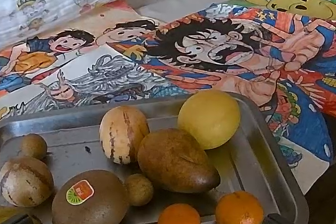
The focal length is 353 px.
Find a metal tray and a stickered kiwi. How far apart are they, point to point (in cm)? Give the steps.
Metal tray: at (280, 180), depth: about 28.9 cm
Stickered kiwi: at (90, 205), depth: about 25.5 cm
Gap in the image plane: about 15.8 cm
Depth gap = 28.9 - 25.5 = 3.4 cm
Total distance = sqrt(gap in the image plane^2 + depth gap^2) = sqrt(15.8^2 + 3.4^2) = 16.2 cm
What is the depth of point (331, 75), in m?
0.42
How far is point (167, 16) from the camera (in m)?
0.65
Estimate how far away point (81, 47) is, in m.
0.58
